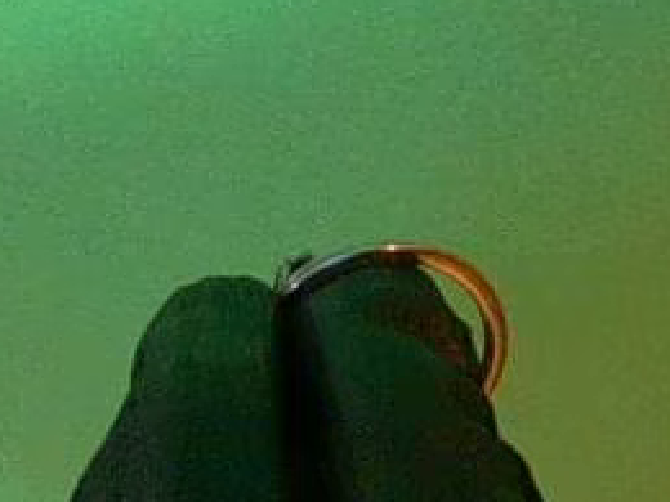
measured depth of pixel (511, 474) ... 6.9 cm
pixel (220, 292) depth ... 8.8 cm
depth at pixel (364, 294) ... 8.8 cm
